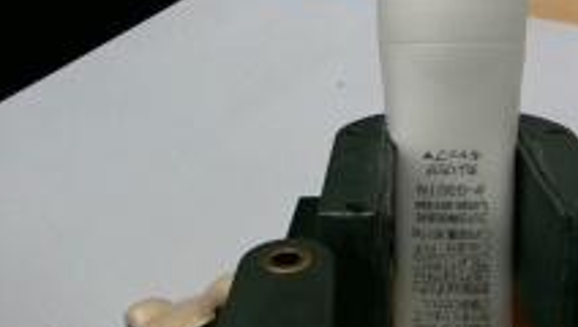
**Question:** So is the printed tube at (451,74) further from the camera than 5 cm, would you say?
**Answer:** Yes

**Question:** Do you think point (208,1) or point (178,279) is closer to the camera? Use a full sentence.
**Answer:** In the comparison between point (208,1) and point (178,279), the closer to the camera is point (178,279).

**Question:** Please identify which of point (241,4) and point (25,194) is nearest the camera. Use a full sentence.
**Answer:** Depth-wise, of point (241,4) and point (25,194), the nearer is point (25,194).

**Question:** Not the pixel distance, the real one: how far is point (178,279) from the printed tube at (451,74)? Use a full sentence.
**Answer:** The estimated distance from the printed tube at (451,74) to point (178,279) is 19.1 cm.

